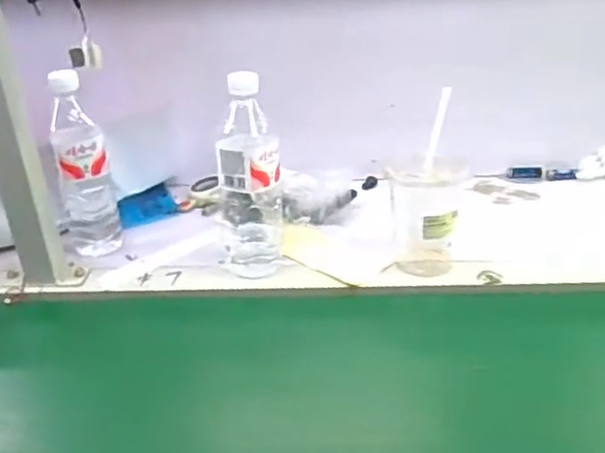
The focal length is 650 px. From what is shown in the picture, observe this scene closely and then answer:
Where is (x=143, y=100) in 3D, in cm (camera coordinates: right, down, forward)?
(-22.4, -17.7, 91.2)

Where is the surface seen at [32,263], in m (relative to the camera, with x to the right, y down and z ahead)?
(-0.304, 0.041, 0.730)

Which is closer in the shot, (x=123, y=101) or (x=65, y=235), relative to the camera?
(x=65, y=235)

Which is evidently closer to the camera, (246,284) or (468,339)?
(246,284)

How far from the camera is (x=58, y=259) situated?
2.462 ft

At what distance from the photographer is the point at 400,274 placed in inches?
29.04

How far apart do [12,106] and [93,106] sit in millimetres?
223

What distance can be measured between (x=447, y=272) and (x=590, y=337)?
250 mm

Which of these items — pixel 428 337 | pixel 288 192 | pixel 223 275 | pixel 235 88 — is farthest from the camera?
pixel 428 337

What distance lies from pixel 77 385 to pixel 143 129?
35.9 centimetres

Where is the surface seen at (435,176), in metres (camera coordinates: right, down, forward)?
(0.140, -0.052, 0.688)

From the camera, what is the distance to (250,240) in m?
0.744

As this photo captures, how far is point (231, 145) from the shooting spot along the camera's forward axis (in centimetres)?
68.7

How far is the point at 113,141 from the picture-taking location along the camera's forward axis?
2.943 feet

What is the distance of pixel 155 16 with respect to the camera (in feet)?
2.879

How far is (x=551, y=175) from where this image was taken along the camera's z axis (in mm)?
936

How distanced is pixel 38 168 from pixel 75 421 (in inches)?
12.20

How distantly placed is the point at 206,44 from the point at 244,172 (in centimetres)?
32.1

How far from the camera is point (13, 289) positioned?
28.69 inches

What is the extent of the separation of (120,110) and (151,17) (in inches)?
5.21

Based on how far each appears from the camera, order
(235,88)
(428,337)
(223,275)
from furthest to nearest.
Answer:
(428,337), (223,275), (235,88)

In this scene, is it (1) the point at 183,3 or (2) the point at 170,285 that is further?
(1) the point at 183,3

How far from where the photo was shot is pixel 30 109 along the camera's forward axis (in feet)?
2.268
